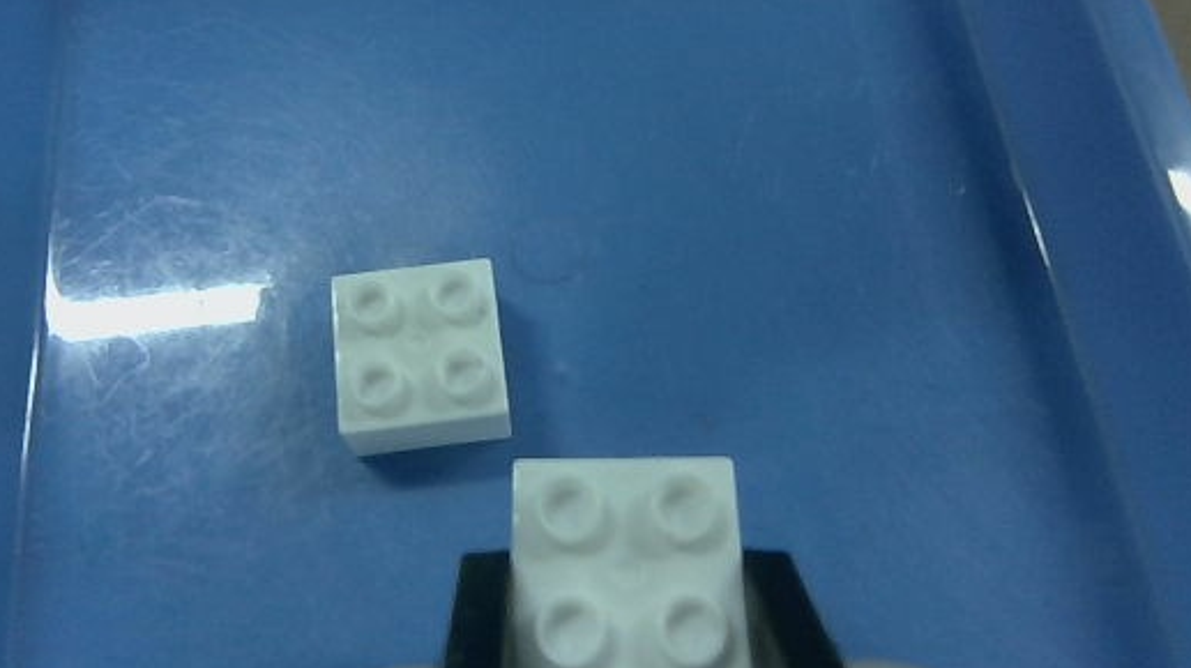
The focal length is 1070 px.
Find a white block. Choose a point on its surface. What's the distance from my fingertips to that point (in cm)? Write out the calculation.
Where the fingertips would meet: at (624, 618), depth ~ 16.0 cm
White block: at (420, 369), depth ~ 20.4 cm
Forward = object depth - fingertip depth = 20.4 - 16.0 = 4.4 cm
Right of the fingertips ~ -3.6 cm
Down from the fingertips ~ -3.2 cm
Distance = sqrt(forward**2 + right**2 + down**2) = sqrt(4.4**2 + (-3.6)**2 + (-3.2)**2) = 6.5 cm
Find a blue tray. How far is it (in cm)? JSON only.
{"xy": [717, 8], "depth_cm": 26.4}
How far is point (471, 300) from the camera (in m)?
0.209
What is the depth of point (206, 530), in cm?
21.0
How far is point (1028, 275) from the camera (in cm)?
23.5
